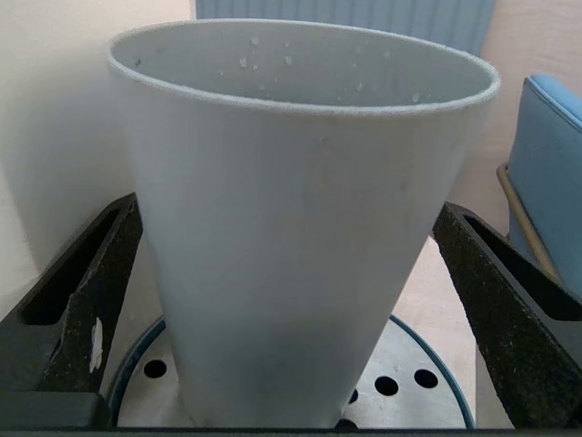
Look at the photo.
**Would you say the point at 170,410 lies more than 7 cm from where the camera is? Reply YES or NO.**
YES

**Please give distance of the point at 198,62 from the point at 27,388.**
8.4 cm

**Could you estimate how far the point at 198,62 is from the camera?**
10.4 cm

**Need depth of the point at 209,339 from the camera.**
8.9 cm

